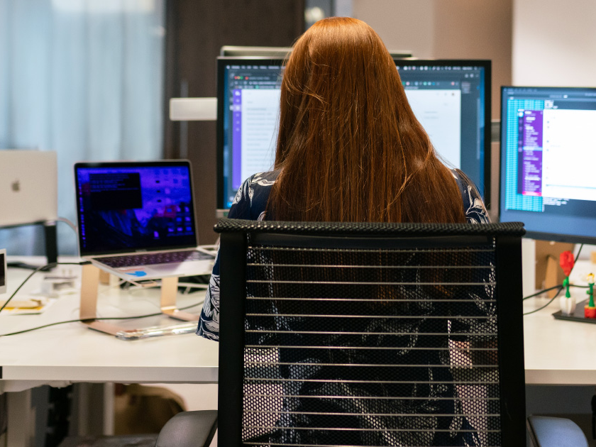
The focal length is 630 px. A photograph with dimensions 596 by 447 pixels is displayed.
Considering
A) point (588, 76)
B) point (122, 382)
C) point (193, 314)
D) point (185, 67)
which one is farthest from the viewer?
point (185, 67)

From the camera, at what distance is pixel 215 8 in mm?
3805

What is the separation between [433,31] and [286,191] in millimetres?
2879

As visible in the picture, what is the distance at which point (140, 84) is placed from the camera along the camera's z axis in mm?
3883

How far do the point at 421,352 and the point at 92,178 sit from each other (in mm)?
978

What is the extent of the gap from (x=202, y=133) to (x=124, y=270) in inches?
103

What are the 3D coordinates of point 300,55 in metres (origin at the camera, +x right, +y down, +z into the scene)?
(0.00, -0.25, 0.95)

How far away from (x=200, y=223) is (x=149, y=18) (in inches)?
50.7

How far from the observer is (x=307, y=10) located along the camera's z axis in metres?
3.83

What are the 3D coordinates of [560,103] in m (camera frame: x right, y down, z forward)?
(0.56, -0.26, 1.31)

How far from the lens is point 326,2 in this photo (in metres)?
3.82

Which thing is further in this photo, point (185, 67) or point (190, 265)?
point (185, 67)

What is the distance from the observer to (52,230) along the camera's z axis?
81.5 inches

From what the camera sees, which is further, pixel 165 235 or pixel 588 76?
pixel 588 76

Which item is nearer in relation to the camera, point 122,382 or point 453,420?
point 453,420

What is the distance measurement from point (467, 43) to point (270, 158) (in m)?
2.43

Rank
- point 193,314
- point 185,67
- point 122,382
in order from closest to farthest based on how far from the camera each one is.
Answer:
point 122,382 → point 193,314 → point 185,67

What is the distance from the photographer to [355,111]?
891mm

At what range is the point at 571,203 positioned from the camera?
52.1 inches

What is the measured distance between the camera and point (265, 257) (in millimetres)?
728

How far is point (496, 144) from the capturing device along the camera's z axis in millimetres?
1763

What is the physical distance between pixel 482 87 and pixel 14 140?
3215 millimetres

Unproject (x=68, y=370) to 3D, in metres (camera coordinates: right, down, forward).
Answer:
(-0.37, 0.24, 1.04)
